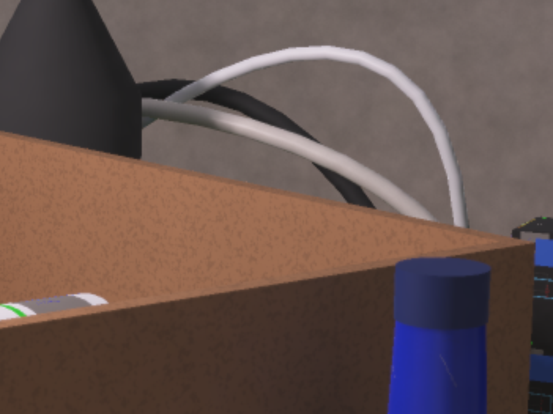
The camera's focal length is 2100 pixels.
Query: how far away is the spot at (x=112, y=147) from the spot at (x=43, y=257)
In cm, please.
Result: 8.0 cm
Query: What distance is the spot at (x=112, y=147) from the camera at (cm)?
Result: 105.3 cm
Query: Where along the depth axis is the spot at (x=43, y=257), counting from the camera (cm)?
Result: 100.1 cm
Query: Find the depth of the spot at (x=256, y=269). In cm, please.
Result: 88.2 cm
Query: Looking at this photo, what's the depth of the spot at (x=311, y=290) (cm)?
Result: 70.4 cm
